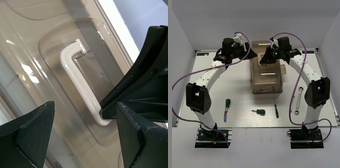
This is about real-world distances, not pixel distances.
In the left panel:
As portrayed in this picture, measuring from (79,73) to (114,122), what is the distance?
0.297 ft

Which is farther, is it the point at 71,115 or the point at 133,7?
the point at 133,7

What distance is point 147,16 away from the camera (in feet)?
2.125

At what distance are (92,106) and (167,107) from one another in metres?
0.088

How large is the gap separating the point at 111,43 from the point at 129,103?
0.363ft

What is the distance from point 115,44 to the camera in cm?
25.5

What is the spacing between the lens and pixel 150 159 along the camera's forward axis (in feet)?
0.198

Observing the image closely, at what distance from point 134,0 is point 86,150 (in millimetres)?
661

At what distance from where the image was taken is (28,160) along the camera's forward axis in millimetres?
90

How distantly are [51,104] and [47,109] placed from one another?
0.041 ft

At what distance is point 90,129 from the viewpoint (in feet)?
0.698

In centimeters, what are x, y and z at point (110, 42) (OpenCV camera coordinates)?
(4.3, -6.6, 25.1)

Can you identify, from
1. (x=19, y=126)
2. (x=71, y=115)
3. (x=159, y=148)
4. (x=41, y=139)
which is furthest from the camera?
(x=71, y=115)

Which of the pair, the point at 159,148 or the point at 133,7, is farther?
the point at 133,7

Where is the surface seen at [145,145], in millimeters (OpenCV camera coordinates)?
(27, 27, 66)

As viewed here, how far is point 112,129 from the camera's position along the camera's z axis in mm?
229

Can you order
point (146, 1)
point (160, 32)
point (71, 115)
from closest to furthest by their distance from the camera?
point (160, 32)
point (71, 115)
point (146, 1)

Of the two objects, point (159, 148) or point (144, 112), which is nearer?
point (159, 148)

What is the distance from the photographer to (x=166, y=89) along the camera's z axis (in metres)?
0.173

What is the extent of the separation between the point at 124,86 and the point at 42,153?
0.123 m

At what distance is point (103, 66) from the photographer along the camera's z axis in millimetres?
235

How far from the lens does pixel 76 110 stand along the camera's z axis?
207 millimetres

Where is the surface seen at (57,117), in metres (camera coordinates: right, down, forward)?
(-0.033, 0.042, 0.198)
